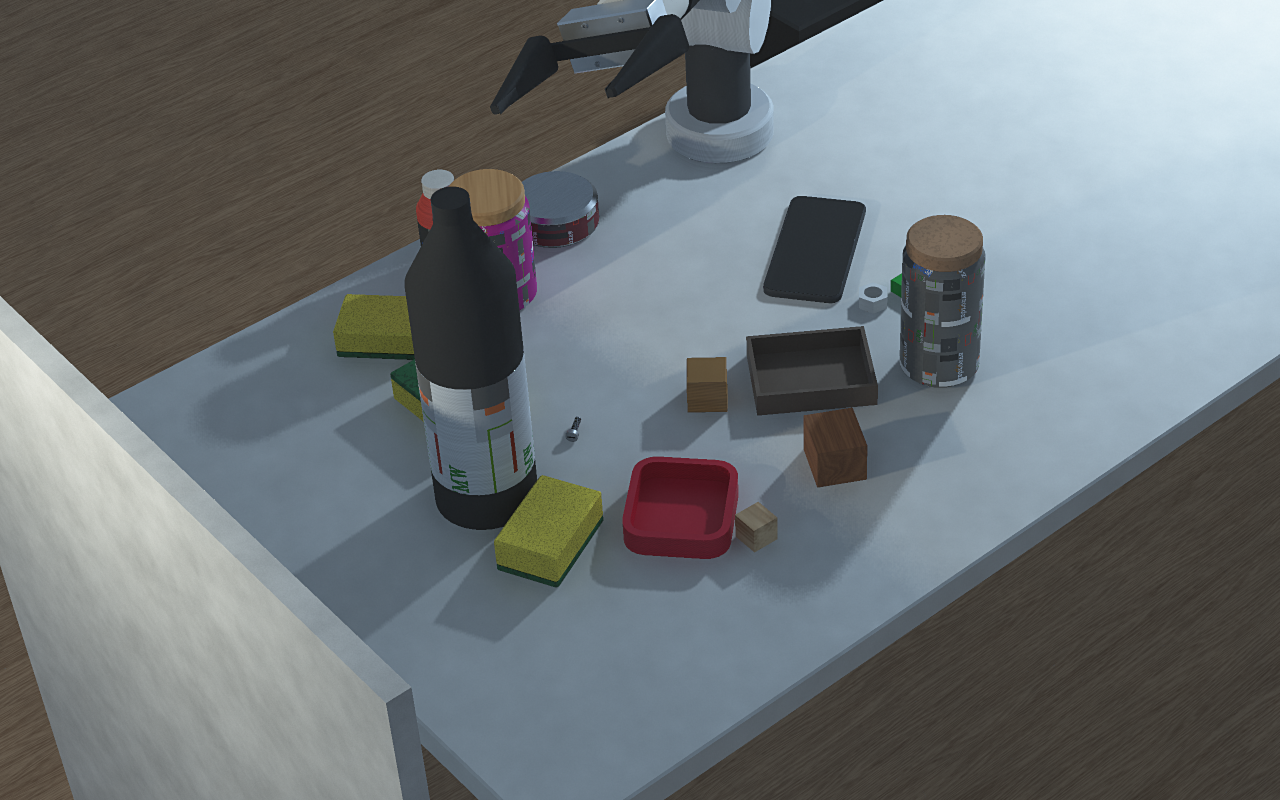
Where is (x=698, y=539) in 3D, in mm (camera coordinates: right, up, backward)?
(48, -114, -1955)

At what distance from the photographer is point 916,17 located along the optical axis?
2.574m

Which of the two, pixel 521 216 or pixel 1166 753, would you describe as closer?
pixel 521 216

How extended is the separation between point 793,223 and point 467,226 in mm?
532

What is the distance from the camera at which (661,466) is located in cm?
203.2

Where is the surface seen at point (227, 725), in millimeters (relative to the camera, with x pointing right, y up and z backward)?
(-316, -249, -1835)

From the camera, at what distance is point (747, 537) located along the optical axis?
1.969 meters

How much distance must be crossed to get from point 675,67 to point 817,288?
1828mm

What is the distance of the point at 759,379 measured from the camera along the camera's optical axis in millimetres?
2131

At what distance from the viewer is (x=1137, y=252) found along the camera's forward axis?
2247 mm

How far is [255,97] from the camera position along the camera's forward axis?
397.9cm

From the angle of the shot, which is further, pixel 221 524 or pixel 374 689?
pixel 221 524

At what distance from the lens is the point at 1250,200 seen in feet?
7.545

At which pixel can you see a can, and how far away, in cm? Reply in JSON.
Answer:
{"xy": [561, 208], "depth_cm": 228.5}

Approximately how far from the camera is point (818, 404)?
209.6cm

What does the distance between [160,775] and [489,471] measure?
16.15 inches

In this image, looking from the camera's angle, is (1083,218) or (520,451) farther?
(1083,218)

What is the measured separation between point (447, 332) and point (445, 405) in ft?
0.258
